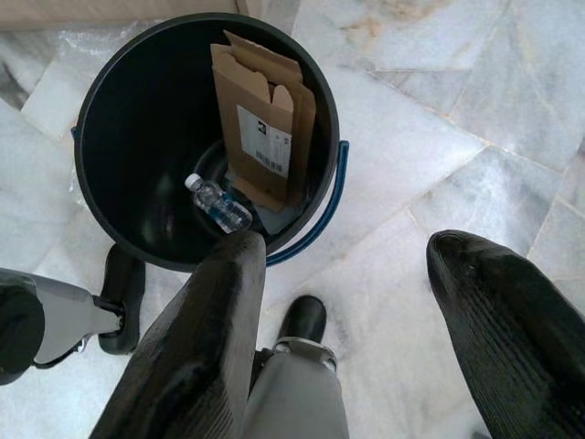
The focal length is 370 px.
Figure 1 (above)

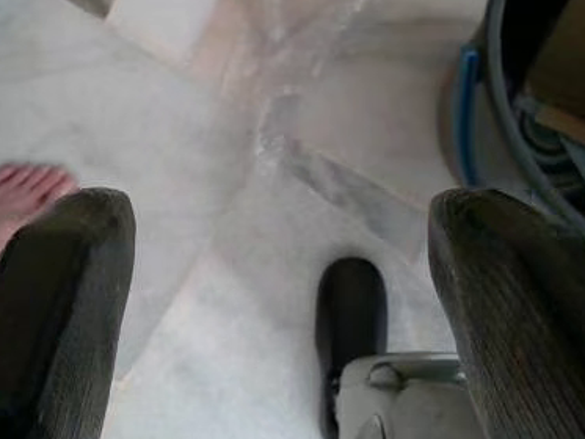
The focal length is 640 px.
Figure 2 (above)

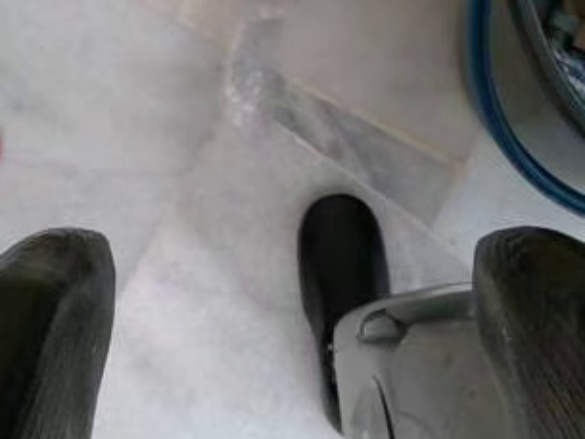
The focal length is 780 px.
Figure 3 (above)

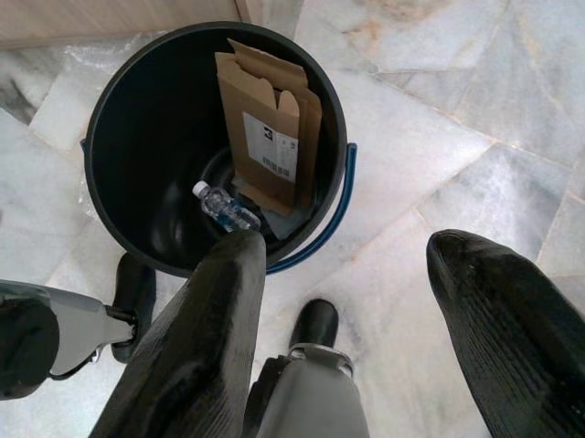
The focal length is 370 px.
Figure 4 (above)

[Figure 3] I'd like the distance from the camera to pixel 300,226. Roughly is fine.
64cm
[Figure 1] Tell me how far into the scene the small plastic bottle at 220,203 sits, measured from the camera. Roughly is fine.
64cm
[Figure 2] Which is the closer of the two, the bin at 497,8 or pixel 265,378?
The bin at 497,8
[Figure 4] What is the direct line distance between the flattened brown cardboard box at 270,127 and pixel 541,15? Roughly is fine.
59cm
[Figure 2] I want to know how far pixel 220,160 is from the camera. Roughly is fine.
68cm
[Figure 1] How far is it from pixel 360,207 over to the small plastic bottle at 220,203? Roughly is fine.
25cm
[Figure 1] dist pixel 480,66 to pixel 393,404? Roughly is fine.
63cm
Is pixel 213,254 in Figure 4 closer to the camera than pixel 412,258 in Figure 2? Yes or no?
Yes
